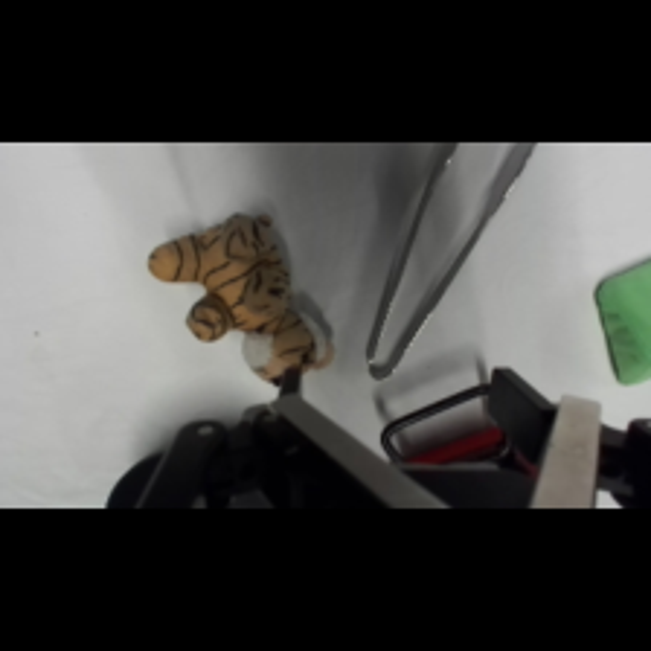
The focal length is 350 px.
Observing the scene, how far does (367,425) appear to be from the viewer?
319mm

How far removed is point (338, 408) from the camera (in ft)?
1.034

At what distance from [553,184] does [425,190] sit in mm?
96

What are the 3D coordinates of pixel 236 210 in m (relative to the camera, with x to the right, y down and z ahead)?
(-0.070, -0.093, 0.273)

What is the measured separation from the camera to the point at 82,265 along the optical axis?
0.285 meters

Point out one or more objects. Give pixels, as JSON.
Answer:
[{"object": "striped toy", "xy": [239, 292]}]

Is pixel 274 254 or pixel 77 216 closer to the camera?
pixel 274 254

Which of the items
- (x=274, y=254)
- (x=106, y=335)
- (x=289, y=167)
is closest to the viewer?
(x=274, y=254)

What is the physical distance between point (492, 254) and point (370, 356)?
0.418 ft

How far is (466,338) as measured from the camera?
0.975 feet

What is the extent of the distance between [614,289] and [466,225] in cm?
12.2

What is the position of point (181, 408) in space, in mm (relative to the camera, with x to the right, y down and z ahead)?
(-131, 71, 317)

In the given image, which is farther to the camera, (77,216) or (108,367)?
(108,367)

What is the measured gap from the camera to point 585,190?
0.267m

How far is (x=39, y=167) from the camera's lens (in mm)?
266

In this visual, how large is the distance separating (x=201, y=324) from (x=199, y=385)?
101 mm

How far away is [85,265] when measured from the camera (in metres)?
0.285

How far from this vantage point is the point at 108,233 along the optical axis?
0.279 metres
